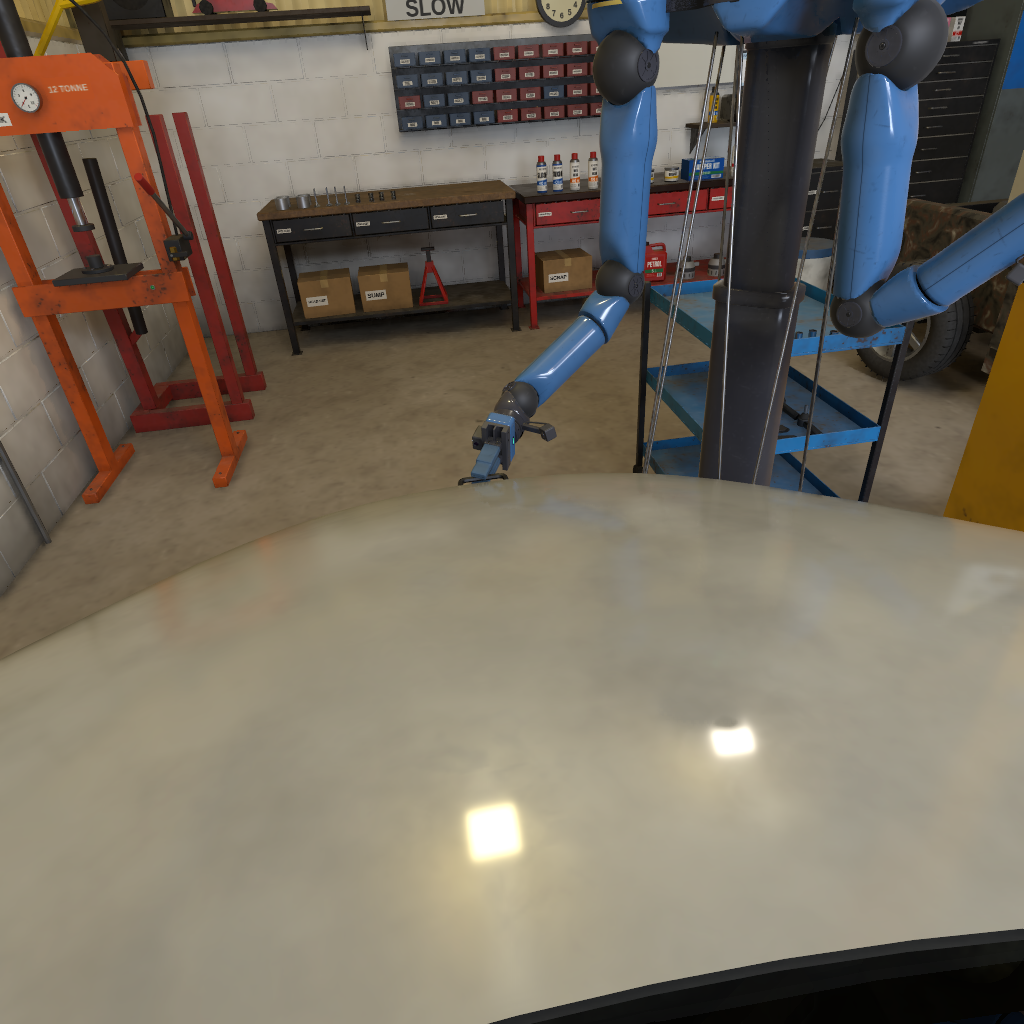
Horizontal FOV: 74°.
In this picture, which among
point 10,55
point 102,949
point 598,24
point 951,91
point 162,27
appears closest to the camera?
point 102,949

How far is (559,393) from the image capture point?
3775mm

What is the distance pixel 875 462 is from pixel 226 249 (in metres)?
4.467

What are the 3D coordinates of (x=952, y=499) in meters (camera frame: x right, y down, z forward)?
(1.316, -0.037, 2.028)

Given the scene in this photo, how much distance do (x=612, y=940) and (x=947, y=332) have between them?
3658mm

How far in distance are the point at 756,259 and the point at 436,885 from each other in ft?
4.227

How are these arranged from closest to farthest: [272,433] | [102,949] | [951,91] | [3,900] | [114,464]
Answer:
1. [102,949]
2. [3,900]
3. [114,464]
4. [272,433]
5. [951,91]

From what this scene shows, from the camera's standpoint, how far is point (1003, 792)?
0.458 m

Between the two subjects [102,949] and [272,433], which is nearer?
[102,949]

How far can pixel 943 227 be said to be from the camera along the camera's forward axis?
137.45 inches

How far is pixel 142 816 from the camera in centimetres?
49.4

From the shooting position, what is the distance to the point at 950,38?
170.54 inches

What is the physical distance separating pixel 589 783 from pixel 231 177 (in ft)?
16.922

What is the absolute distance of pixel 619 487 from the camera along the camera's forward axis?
1028 mm

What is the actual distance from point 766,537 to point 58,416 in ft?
10.595

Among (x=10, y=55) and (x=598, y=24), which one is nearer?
(x=598, y=24)

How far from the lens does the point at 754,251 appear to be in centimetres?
133.7

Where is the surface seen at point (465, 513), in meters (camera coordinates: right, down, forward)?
(-0.065, 0.002, 0.954)

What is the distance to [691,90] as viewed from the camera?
474.2 cm

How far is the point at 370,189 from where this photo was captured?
474.8 centimetres

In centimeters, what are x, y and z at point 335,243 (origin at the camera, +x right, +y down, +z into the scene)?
(-127.2, -193.5, 489.1)

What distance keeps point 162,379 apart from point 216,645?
4.171m

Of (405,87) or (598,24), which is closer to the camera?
(598,24)
